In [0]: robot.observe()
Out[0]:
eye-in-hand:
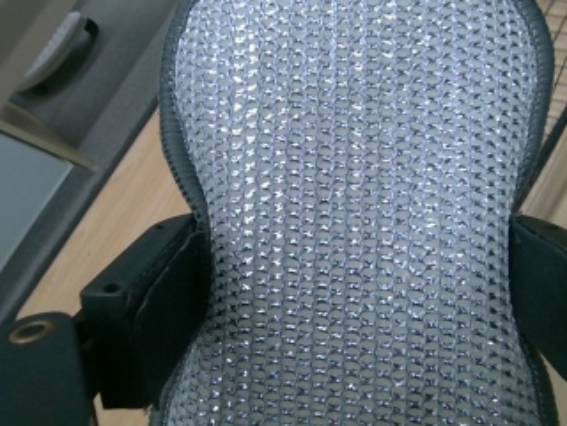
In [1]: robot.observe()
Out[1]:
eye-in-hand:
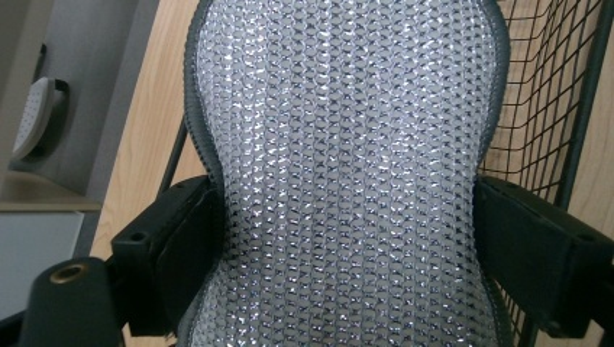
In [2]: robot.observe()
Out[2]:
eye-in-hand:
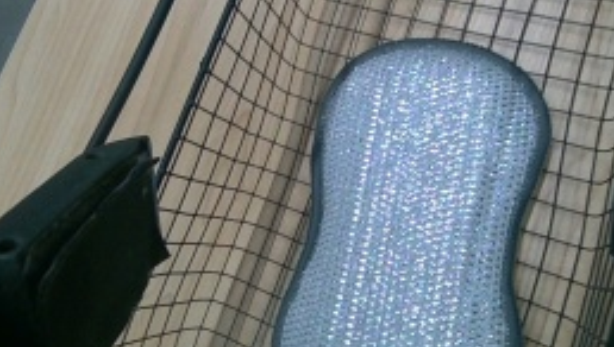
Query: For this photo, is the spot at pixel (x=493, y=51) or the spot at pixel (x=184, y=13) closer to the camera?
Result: I'd say the spot at pixel (x=493, y=51).
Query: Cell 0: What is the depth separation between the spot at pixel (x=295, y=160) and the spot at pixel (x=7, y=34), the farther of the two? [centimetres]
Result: 100.6cm more distance.
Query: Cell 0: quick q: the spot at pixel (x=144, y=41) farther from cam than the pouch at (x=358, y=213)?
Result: Yes
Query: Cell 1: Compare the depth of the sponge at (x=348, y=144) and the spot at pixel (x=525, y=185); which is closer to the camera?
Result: It's the sponge at (x=348, y=144).
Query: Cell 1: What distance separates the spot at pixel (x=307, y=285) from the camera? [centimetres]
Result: Estimated at 8.3cm.
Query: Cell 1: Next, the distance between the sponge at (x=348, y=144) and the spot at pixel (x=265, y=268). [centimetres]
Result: I'd say 4.0cm.
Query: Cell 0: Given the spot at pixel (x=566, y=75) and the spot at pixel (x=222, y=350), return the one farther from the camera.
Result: The spot at pixel (x=566, y=75) is deeper.
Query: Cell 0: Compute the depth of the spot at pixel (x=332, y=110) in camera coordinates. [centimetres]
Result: 8.6cm.
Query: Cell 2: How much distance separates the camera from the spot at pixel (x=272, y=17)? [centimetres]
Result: I'd estimate 27.4cm.
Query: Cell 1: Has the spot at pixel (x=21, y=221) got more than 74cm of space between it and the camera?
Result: Yes
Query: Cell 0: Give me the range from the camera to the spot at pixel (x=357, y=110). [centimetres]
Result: Estimated at 8.5cm.
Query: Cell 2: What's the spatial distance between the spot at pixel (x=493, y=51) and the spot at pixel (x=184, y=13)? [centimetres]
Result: 17.7cm
